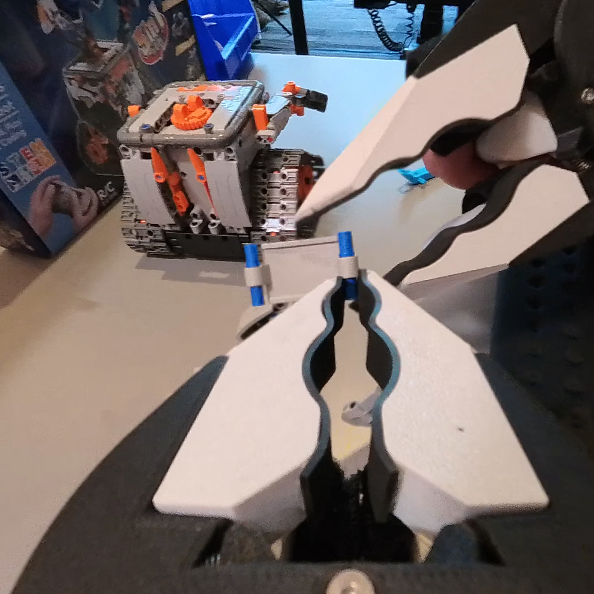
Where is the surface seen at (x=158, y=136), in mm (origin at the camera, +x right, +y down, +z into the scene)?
(-91, -109, 301)

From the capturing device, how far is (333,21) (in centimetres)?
312.3

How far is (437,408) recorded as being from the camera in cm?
7.6

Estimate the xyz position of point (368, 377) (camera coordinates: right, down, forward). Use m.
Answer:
(0.052, 0.057, 0.274)

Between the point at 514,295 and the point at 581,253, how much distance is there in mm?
75

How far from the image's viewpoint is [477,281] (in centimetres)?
31.5

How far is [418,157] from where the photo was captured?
0.473ft

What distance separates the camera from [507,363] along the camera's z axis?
242 mm

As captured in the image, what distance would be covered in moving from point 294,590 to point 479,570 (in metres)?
0.024

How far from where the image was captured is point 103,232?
0.437m

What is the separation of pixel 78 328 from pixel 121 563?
1.076 feet

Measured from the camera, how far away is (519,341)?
25.1 cm

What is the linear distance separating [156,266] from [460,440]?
0.359 meters

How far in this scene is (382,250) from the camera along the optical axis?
0.359 m

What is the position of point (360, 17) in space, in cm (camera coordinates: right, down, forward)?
(51.2, -209.2, 310.7)

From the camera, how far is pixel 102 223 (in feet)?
1.469
